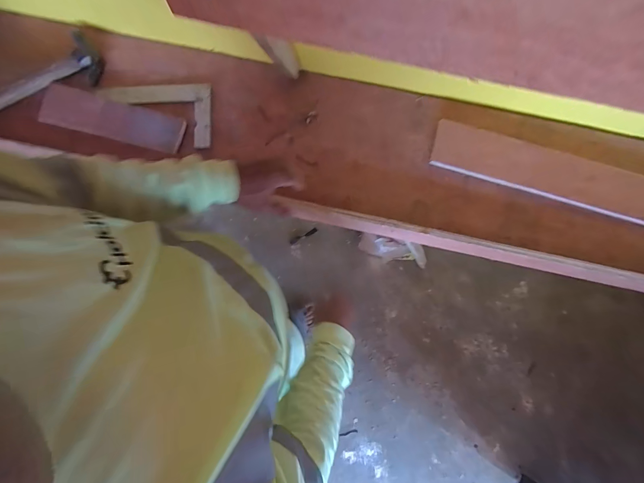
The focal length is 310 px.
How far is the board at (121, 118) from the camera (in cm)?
68.2
